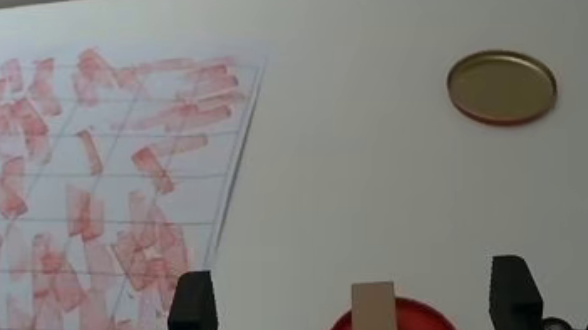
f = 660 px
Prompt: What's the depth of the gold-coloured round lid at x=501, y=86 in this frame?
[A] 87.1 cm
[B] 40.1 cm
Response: B

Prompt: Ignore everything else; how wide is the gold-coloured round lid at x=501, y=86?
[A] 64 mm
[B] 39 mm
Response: A

